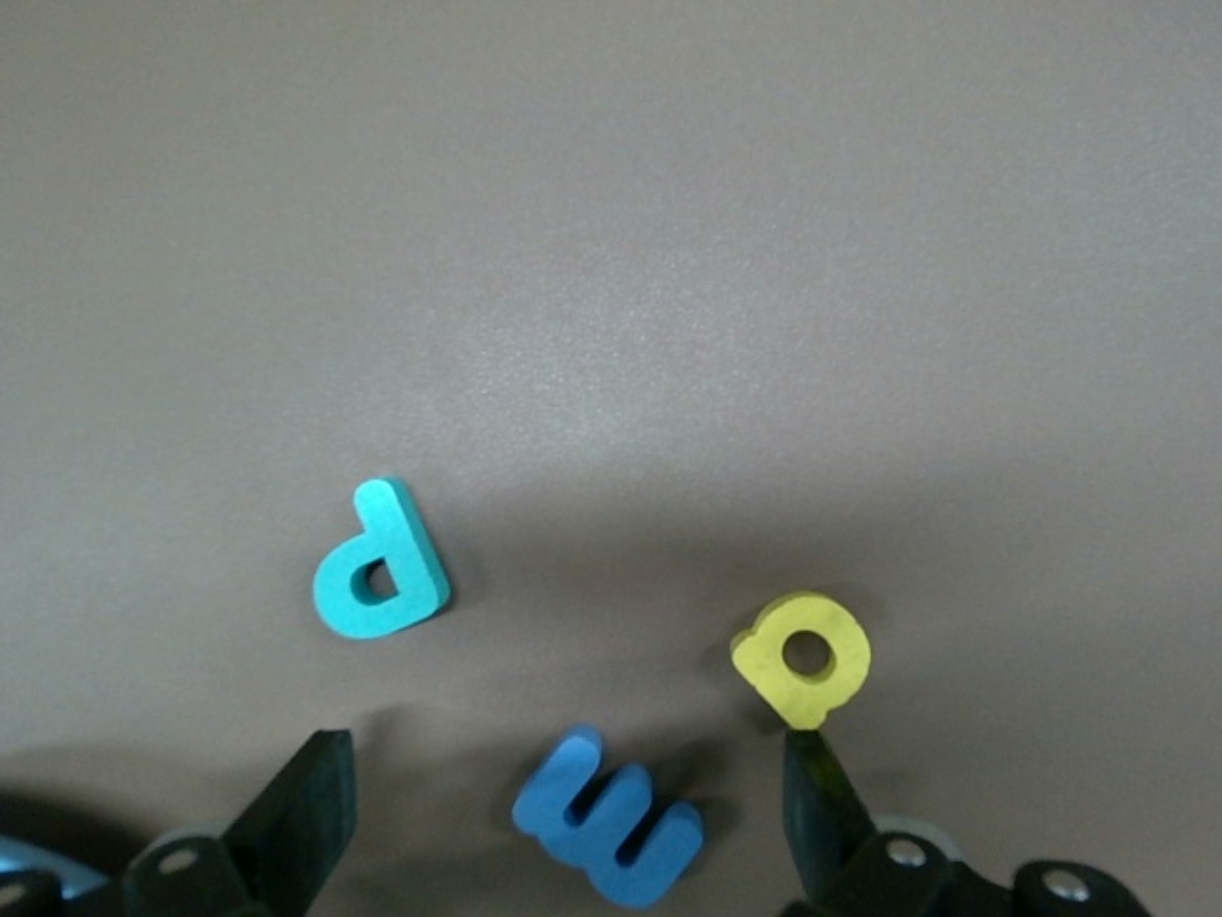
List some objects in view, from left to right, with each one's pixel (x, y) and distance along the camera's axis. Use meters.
- blue letter: [394, 533]; 0.155 m
- blue letter: [592, 843]; 0.155 m

